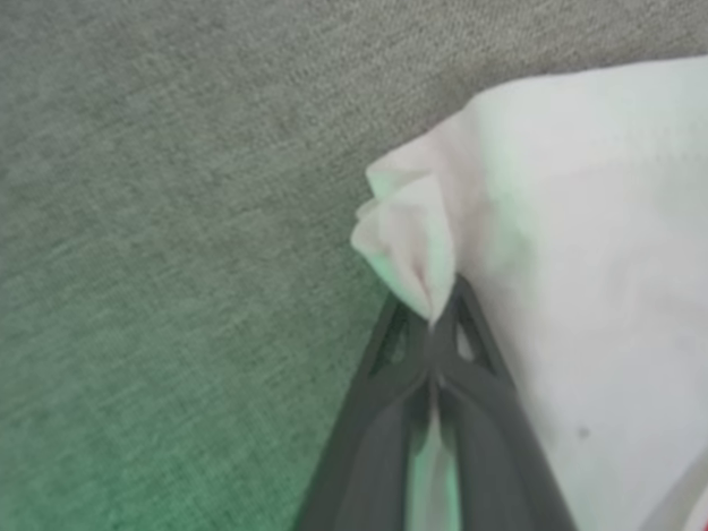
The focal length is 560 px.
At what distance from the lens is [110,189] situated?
10.2cm

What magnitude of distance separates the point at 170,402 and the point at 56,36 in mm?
67

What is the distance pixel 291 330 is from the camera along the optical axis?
104 millimetres

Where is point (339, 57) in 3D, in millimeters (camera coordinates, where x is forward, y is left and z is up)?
(103, 3, 40)

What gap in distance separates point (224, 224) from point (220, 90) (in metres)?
0.025

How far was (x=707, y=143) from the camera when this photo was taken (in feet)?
0.321

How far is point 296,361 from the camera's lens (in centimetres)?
10.4

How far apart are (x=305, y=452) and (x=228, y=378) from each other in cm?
1.9

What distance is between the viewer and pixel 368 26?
0.103 m

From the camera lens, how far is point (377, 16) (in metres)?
0.103

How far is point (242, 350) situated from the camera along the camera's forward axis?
0.104 metres

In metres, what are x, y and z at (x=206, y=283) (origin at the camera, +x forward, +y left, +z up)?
(0.103, 0.025, -0.003)

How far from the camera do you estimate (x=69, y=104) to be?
0.333 ft

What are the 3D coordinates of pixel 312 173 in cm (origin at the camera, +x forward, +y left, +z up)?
(10.2, 0.7, 1.7)

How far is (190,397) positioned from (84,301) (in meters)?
0.024

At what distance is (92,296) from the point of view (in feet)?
0.335

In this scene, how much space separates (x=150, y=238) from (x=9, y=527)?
0.052 meters

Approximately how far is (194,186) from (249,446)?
0.154ft
